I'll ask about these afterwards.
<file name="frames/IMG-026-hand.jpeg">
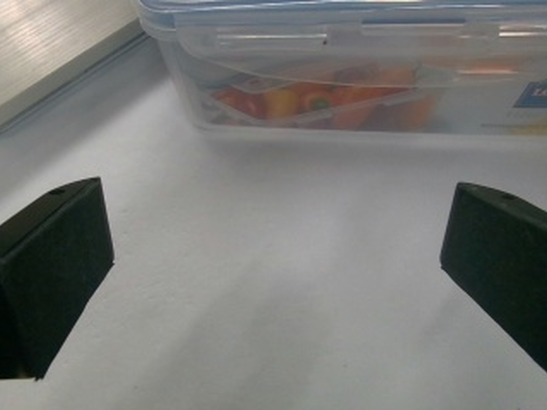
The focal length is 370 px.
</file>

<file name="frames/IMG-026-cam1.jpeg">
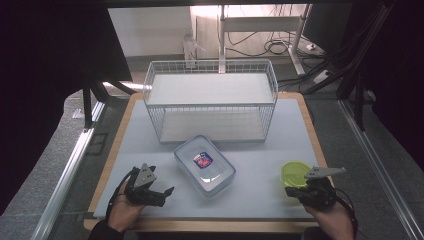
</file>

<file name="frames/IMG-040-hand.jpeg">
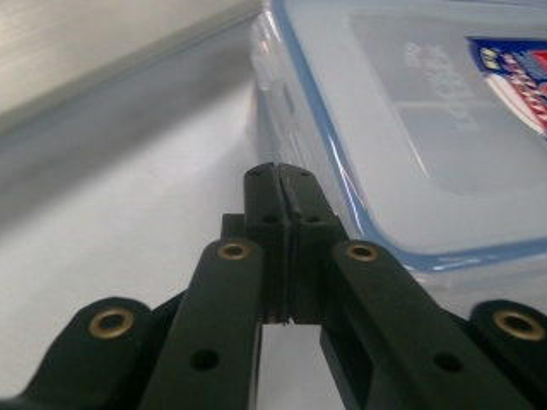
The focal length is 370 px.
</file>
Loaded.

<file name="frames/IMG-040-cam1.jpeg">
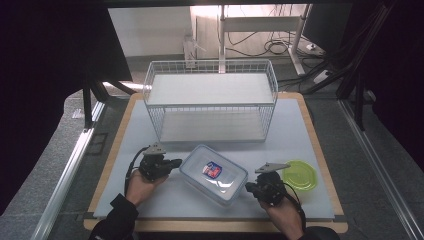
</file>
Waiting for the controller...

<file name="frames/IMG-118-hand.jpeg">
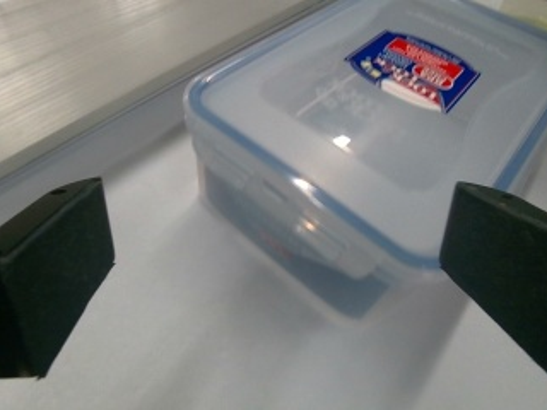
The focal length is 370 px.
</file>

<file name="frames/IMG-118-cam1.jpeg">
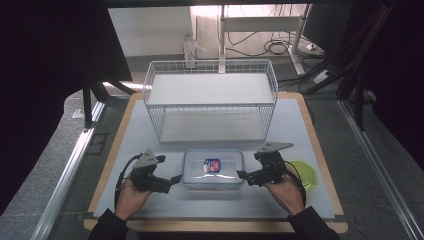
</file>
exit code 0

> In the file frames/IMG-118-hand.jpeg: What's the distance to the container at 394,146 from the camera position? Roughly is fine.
0.15 meters
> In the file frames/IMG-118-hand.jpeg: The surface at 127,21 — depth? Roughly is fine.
0.27 meters
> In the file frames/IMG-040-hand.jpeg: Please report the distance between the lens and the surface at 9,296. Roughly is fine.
0.12 meters
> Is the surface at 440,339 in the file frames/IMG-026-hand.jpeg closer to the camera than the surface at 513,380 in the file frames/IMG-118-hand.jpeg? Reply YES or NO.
YES
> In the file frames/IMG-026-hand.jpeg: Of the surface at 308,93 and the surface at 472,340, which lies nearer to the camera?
The surface at 472,340
